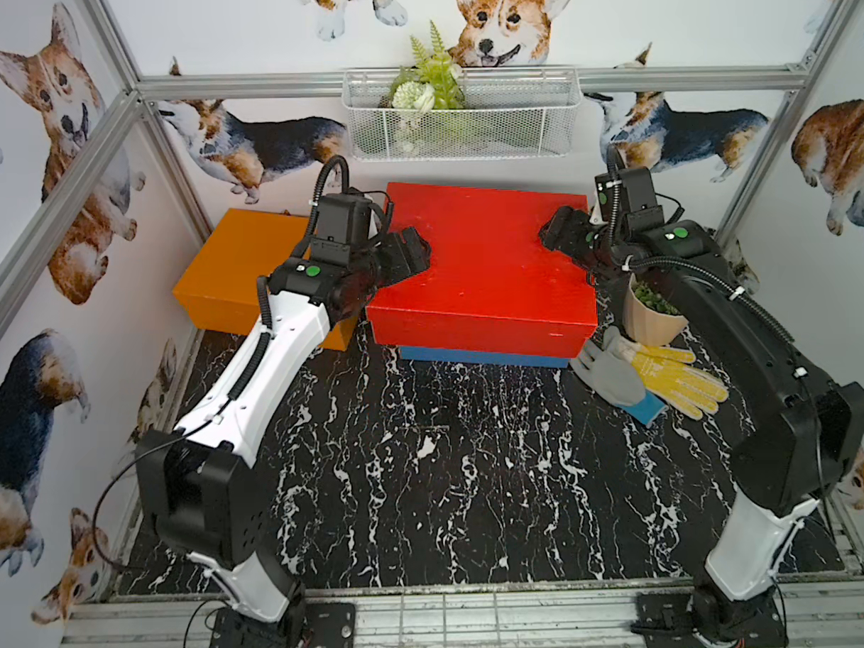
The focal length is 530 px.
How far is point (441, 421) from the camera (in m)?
0.97
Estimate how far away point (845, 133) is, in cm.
89.7
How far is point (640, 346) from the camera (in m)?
1.05
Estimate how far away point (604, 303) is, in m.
1.14
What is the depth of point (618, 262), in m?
0.63
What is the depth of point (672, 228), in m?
0.60
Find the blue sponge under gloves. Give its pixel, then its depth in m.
(649, 407), 0.974 m
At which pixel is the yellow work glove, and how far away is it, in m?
(661, 371), 1.019 m
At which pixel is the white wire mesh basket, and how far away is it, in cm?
(528, 112), 85.7 cm
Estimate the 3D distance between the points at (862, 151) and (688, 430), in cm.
54.3
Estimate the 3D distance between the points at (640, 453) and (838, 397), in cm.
48.2
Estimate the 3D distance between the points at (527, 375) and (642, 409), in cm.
21.7
